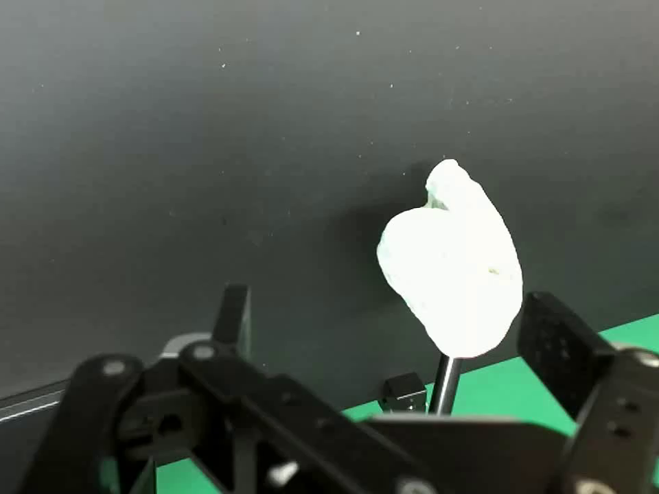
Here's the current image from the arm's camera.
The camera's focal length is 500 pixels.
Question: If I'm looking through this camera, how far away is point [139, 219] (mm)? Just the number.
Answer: 467

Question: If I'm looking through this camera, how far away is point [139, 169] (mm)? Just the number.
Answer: 443

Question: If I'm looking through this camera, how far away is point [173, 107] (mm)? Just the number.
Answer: 424

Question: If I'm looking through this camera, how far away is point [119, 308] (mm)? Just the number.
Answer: 511

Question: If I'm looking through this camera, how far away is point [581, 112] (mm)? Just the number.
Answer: 563

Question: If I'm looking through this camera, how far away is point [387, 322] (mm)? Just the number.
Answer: 644

